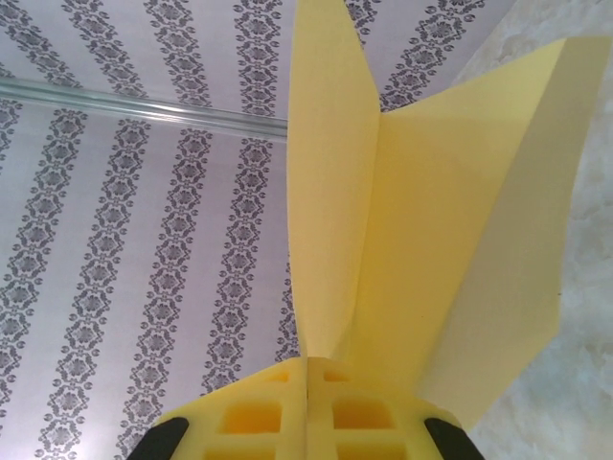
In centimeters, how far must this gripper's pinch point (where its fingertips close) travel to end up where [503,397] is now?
40.0

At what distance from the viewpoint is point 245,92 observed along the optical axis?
0.72 metres

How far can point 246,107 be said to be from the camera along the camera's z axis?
774 millimetres

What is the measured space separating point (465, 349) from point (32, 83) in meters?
0.94

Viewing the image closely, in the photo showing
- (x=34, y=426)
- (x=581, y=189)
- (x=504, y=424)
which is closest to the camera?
(x=581, y=189)

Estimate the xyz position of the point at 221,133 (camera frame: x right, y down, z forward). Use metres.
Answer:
(-0.184, -0.217, 0.813)

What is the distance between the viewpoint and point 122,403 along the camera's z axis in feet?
2.24

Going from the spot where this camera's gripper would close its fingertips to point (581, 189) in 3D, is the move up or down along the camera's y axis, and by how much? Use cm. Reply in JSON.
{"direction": "up", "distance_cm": 7.6}

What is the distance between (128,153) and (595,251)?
0.79 m

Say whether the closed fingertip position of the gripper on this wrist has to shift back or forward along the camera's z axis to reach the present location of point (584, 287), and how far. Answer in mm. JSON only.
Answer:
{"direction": "forward", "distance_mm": 225}

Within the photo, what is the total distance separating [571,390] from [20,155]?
0.96 m

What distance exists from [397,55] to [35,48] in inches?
24.70

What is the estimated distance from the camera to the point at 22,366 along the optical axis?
67.8cm

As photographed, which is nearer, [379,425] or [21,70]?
[379,425]

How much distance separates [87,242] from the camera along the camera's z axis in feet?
2.40

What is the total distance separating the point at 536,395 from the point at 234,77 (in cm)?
65.1

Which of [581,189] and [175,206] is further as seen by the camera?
[175,206]

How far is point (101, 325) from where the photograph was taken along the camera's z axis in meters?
0.70

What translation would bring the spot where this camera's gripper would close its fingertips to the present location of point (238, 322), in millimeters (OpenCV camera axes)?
(-136, 138, 645)

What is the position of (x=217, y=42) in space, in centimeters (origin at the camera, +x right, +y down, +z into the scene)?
(-14.3, -30.8, 60.1)

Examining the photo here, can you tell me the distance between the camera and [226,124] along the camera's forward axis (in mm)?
804

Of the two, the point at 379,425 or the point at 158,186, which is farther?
the point at 158,186

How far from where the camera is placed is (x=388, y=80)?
65.1 cm

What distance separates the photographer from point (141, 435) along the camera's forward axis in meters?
0.68

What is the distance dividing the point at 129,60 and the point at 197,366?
0.57 meters

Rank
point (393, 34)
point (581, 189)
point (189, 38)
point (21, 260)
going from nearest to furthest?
point (581, 189)
point (393, 34)
point (189, 38)
point (21, 260)

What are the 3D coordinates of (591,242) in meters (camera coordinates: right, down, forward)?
(0.243, 0.008, 0.318)
